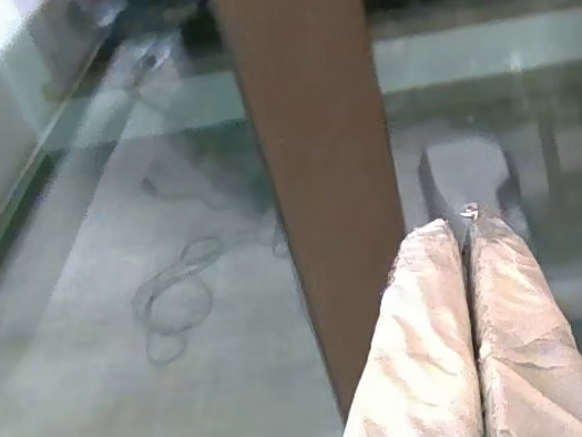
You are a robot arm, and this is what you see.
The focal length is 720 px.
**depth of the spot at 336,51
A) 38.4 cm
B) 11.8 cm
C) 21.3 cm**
A

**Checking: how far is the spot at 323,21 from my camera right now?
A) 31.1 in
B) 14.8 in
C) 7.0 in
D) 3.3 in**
B

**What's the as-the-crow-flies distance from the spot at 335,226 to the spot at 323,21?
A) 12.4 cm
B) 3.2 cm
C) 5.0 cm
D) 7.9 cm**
A

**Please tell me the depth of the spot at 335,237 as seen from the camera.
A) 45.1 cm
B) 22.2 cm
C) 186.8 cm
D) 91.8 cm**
A

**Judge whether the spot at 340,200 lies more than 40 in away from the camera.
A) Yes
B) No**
B

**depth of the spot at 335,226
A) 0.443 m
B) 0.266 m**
A

